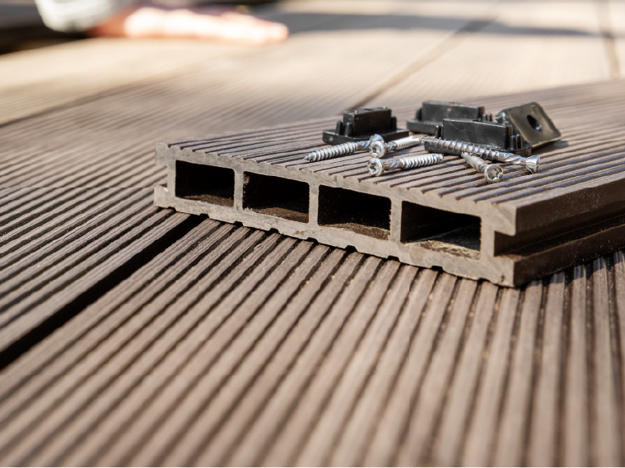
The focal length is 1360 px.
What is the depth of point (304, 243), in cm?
56.0
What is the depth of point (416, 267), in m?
0.539
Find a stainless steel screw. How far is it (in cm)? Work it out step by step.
Location: (480, 152)
Opposite edges: (422, 141), (537, 164)
Size in the image = sqrt((537 - 422)^2 + (164 - 141)^2) = 117 px
Real size: about 4.9 cm
Distance = focal length * real size / size in the image = 1360 * 4.9 / 117 = 57.0 cm
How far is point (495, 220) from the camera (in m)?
0.518
